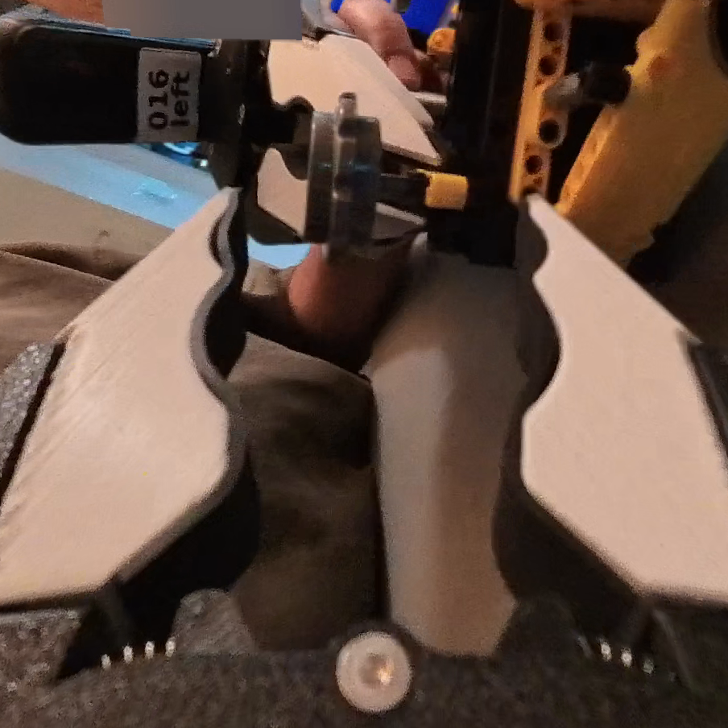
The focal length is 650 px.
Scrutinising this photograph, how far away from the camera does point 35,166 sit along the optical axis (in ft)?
13.399

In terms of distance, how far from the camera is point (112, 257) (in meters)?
0.437

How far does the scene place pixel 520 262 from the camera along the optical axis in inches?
4.90

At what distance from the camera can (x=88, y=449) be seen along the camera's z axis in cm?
8.0

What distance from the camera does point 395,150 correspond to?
0.165m

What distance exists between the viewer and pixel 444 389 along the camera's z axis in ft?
1.022

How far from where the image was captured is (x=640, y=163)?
0.125 metres

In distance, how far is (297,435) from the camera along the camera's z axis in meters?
0.363

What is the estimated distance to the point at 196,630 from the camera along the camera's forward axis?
0.219 ft
